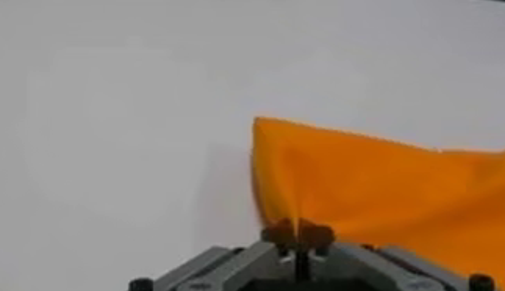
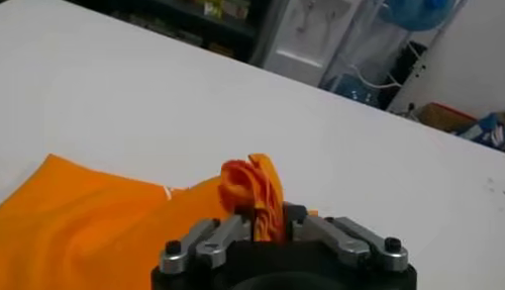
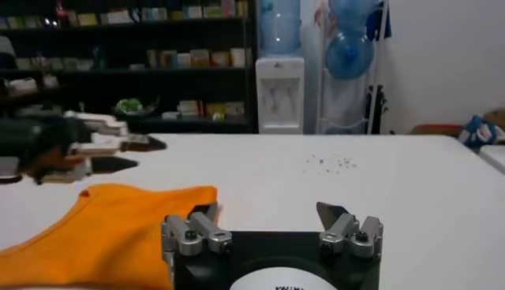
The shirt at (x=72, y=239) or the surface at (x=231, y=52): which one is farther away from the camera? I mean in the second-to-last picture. the surface at (x=231, y=52)
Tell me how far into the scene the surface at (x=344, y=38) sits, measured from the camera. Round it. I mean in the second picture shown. 72 inches
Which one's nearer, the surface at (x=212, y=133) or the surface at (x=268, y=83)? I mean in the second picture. the surface at (x=212, y=133)
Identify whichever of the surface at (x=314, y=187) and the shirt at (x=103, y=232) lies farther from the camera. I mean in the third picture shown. the surface at (x=314, y=187)
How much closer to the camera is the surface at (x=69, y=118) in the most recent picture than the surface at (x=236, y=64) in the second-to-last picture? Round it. 13 inches
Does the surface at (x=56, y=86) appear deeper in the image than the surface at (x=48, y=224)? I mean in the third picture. yep
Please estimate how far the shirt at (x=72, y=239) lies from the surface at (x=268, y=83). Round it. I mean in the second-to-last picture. 16 inches
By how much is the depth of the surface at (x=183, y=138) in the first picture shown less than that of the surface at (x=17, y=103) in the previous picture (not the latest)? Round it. 2 inches
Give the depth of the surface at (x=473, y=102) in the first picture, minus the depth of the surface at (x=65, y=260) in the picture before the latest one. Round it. 6 inches
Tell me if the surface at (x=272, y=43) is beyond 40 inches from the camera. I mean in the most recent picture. yep
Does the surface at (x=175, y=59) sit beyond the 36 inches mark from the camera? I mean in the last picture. yep
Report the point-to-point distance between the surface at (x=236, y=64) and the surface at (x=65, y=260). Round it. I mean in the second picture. 17 inches
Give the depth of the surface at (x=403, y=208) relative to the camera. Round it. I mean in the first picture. 10 inches
